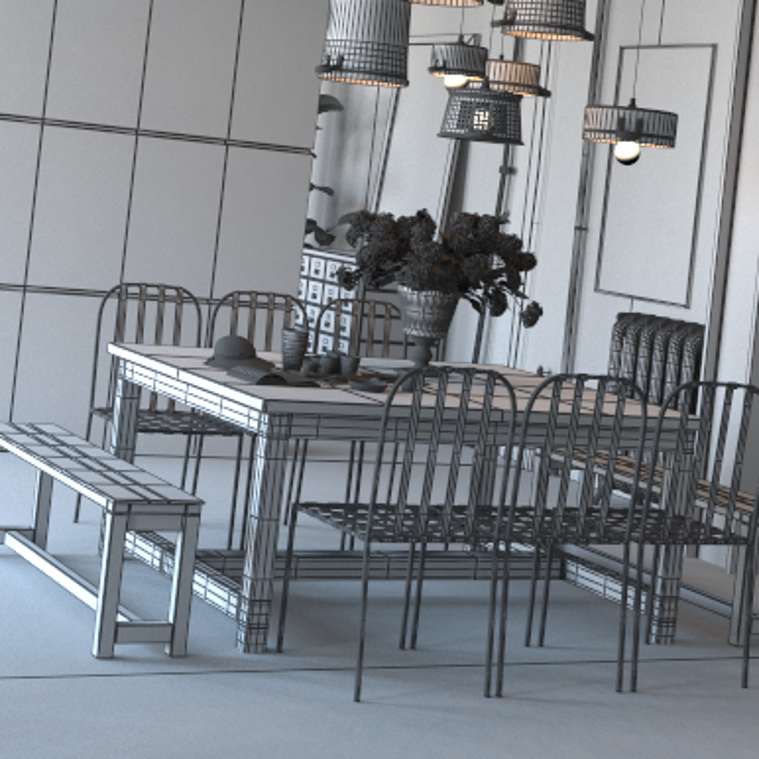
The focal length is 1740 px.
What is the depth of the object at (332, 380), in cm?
607.9
